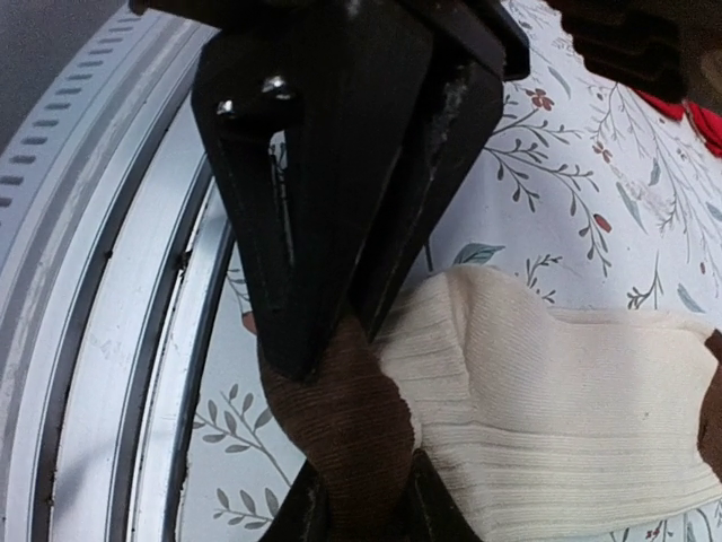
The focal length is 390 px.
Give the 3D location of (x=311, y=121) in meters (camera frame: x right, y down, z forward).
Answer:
(-0.008, -0.024, 0.061)

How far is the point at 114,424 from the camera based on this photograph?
0.300ft

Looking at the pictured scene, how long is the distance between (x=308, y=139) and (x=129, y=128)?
121 millimetres

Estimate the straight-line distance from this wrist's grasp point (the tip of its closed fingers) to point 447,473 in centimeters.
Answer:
2.4

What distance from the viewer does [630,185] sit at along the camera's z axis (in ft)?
0.56

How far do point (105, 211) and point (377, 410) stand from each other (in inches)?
4.59

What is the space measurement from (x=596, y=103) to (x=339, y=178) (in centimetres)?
22.7

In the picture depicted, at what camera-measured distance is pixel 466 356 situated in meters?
0.10

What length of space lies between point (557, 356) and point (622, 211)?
0.316ft

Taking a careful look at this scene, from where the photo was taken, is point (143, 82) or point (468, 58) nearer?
point (468, 58)

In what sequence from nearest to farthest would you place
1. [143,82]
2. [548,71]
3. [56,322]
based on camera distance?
[56,322], [143,82], [548,71]

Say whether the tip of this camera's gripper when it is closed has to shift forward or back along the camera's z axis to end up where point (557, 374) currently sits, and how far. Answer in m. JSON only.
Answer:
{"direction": "forward", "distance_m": 0.022}

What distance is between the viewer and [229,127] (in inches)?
3.34

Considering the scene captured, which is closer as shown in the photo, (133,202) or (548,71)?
(133,202)

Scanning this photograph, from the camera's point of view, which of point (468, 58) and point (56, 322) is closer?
point (468, 58)

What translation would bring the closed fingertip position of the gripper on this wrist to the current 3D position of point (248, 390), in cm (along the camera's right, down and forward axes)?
(-3.4, -1.7, 1.0)

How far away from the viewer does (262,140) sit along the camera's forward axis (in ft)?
0.30

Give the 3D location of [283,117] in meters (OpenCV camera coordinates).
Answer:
(-0.017, -0.033, 0.080)

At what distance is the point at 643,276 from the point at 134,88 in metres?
0.25

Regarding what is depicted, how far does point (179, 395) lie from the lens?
10.0 cm

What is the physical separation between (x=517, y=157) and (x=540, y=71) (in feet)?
0.31

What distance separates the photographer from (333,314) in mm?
79

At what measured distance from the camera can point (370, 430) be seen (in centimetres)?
8.0

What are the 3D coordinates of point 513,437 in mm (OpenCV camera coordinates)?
(46, 52, 104)

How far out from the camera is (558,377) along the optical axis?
0.378 ft

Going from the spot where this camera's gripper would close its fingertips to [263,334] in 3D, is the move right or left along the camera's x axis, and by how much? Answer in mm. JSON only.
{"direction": "left", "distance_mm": 25}

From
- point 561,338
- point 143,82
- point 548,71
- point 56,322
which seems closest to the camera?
point 56,322
